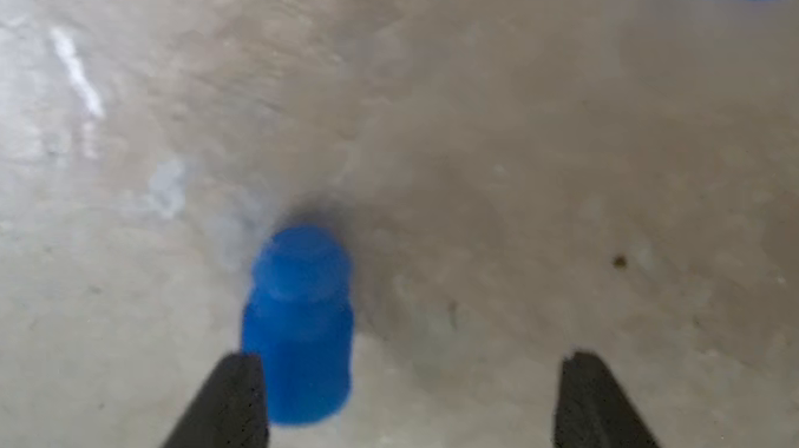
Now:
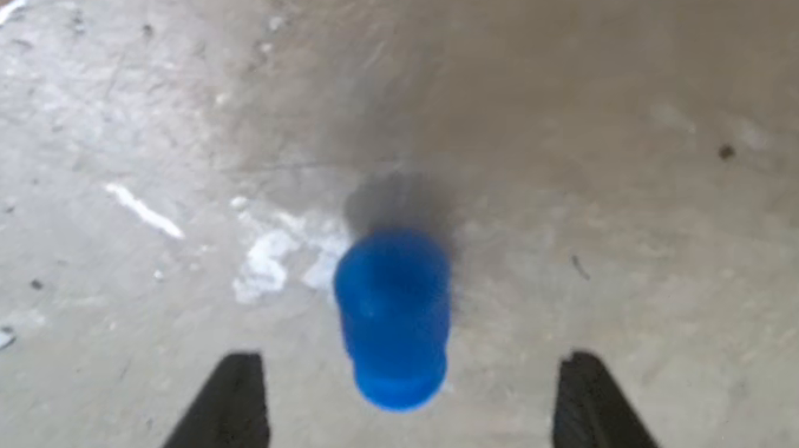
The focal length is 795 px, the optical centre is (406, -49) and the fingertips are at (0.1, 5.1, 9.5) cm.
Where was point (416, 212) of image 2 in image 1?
[340, 198]
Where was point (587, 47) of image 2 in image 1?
[562, 115]
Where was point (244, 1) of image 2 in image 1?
out of view
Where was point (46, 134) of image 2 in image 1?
out of view
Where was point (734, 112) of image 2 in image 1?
[642, 229]
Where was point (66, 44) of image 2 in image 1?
out of view
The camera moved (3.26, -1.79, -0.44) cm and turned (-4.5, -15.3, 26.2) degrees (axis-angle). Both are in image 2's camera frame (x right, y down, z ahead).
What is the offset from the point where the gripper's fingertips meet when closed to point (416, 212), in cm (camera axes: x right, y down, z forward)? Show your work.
Match in image 1: (340, 198)
Lens distortion: small
Without the rotation = (340, 198) rotated by (4.5, 15.3, -26.2) degrees = (650, 95)
Disparity in x = 650 - 416 = 234 px
Pixels from centre = 650 - 406 = 244 px
Depth = (focal length * move right - pixels from centre * move ahead) / disparity = (795 * 3.26 - 244 * (-0.44)) / 234 = (2591.7 - (-107.36)) / 234 = 2699.06 / 234 = 11.5 cm
Right of the camera: about 0.1 cm
Down from the camera: about 3.5 cm
From the fingertips = (right, down, depth) - fingertips = (0.1, 3.5, 11.5) - (0.1, 5.1, 9.5) = (0.0, -1.6, 2.0) cm
Is that point where the fingertips would close? no
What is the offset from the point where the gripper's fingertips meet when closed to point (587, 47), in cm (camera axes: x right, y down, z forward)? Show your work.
Match in image 1: (562, 115)
Lens distortion: small
Without the rotation = (562, 115) rotated by (4.5, 15.3, -26.2) degrees = (840, -78)
Disparity in x = 840 - 587 = 253 px
Pixels from centre = 840 - 406 = 434 px
Depth = (focal length * move right - pixels from centre * move ahead) / disparity = (795 * 3.26 - 434 * (-0.44)) / 253 = (2591.7 - (-190.96)) / 253 = 2782.66 / 253 = 11.0 cm
Right of the camera = (x - centre x) * depth / focal length = (587 - 406) * 11.0 / 795 = 2.5 cm
Down from the camera = (y - centre y) * depth / focal length = (47 - (-49)) * 11.0 / 795 = 1.3 cm
From the fingertips = (right, down, depth) - fingertips = (2.5, 1.3, 11.0) - (0.1, 5.1, 9.5) = (2.4, -3.8, 1.5) cm
Is that point where the fingertips would close? no
